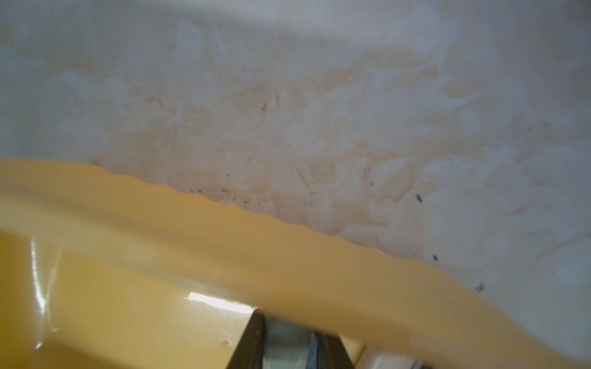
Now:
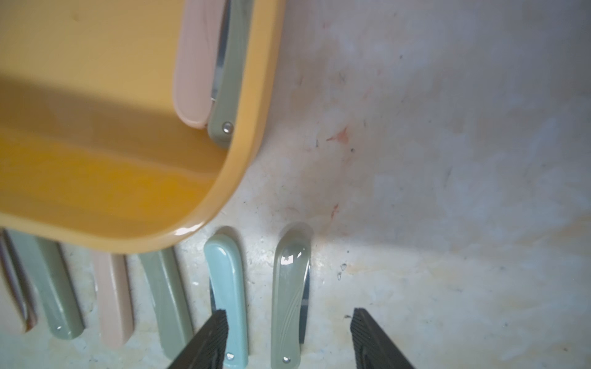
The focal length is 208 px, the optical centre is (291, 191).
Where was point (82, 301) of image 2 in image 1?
out of view
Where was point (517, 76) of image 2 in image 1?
out of view
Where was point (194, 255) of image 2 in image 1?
out of view
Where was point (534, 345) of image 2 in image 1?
out of view
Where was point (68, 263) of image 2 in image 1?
out of view
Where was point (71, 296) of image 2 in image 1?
out of view
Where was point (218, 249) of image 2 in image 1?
out of view
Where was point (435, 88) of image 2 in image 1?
out of view
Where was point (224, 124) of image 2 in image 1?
out of view
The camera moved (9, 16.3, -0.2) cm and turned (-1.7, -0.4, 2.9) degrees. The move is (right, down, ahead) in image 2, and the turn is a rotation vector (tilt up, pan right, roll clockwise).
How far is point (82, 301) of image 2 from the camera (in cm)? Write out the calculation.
Same point in image 1: out of view, so can't triangulate
Depth ~ 15.6 cm
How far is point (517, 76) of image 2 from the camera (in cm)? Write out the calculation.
Same point in image 1: out of view, so can't triangulate
Depth ~ 10.3 cm
